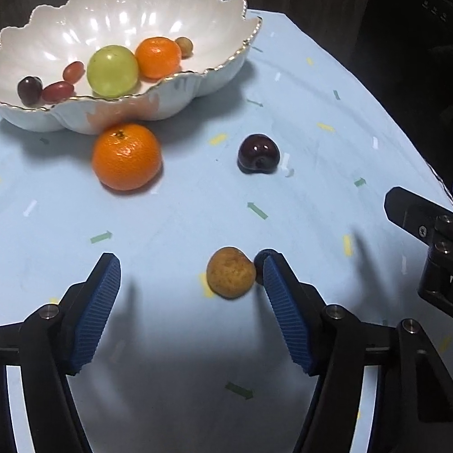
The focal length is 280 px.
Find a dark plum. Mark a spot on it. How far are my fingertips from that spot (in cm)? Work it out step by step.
Where the fingertips would meet: pixel (190, 259), depth ≈ 13.1 cm
Dark plum: pixel (258, 154), depth ≈ 18.5 cm
Forward = object depth − fingertip depth = 18.5 − 13.1 = 5.4 cm
Right of the fingertips ≈ 4.6 cm
Down from the fingertips ≈ -5.8 cm
Total distance = √(forward² + right² + down²) = √(5.4² + 4.6² + (-5.8)²) = 9.2 cm
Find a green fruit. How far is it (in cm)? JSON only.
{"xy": [112, 70], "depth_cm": 21.5}
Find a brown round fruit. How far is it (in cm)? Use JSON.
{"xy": [230, 271], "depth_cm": 13.7}
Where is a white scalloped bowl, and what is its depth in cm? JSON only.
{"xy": [150, 12], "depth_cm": 31.1}
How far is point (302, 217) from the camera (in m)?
0.174
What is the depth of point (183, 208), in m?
0.182
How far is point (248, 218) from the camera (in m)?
0.176
